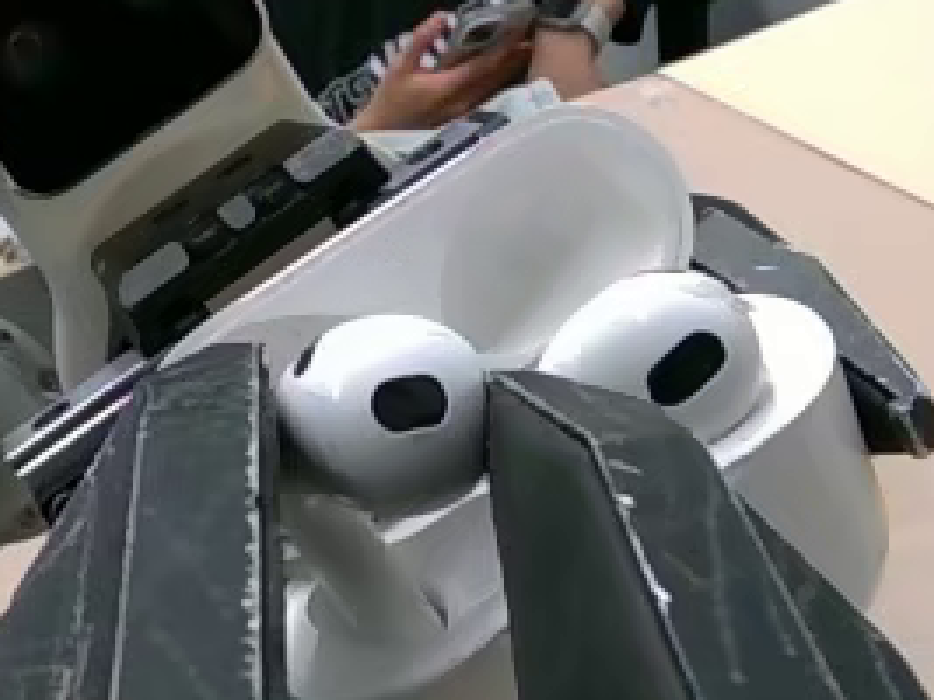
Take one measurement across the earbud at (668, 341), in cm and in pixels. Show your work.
True size ≈ 1.8 cm
Edges: (583, 304), (765, 384)
Size in pixels = √((765 - 583)² + (384 - 304)²) = 199 px
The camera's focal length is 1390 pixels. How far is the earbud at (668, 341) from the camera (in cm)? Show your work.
Distance from the camera = focal length · true size / size in pixels = 1390 · 1.8 / 199 = 12.6 cm
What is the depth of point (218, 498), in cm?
7.4
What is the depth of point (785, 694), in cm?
6.4
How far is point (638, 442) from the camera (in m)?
0.078
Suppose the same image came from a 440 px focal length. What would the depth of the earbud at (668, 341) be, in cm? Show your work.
Distance from the camera = focal length · true size / size in pixels = 440 · 1.8 / 199 = 4.0 cm
